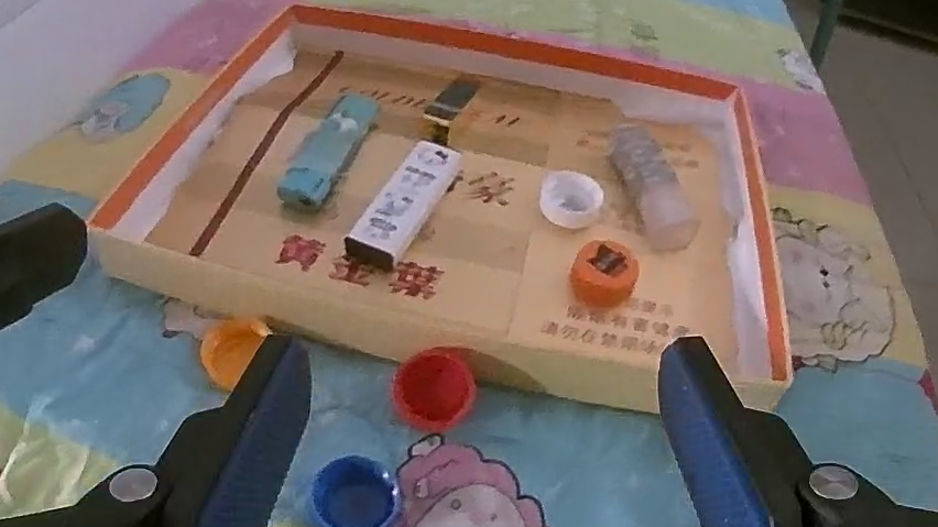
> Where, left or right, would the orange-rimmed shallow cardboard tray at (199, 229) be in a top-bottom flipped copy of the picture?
left
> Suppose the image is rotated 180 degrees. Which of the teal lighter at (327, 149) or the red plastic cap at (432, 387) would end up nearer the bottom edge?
the teal lighter
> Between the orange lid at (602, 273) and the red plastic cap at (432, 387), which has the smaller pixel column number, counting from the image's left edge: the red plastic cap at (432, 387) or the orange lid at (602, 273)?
the red plastic cap
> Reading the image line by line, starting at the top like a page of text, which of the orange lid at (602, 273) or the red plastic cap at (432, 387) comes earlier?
the orange lid
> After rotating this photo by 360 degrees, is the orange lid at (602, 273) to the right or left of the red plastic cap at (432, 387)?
right
